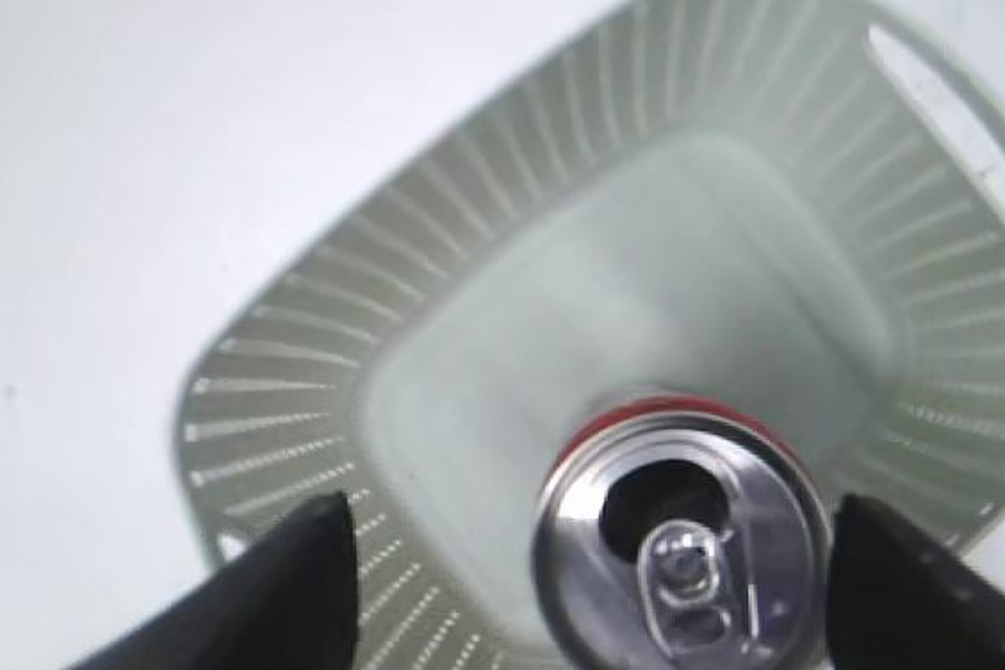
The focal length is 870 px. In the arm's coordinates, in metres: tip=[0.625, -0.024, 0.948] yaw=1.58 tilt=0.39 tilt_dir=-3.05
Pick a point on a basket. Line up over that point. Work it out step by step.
Basket: at (448, 376)
Going straight down, the gripper lands at: (588, 523)
Gap right in the picture ≈ -0.050 m
Gap up in the picture ≈ 0.017 m
Picture right, in the arm's axes = (cos(yaw), sin(yaw)) = (cos(1.58), sin(1.58)) = (-0.009, 1.000)
Picture up, in the arm's axes = (-sin(yaw), cos(yaw)) = (-1.000, -0.009)
Move = gap right * picture right + gap up * picture up = -0.050 * (-0.009, 1.000) + 0.017 * (-1.000, -0.009) = (-0.017, -0.050) m
Target = tip + move = (0.625, -0.024) + (-0.017, -0.050) = (0.608, -0.074) m
Distance to move = sqrt((-0.017)^2 + (-0.050)^2) = 0.053 m
Lined up before the move (within 0.02 m)? 0.053 >= 0.02, so no
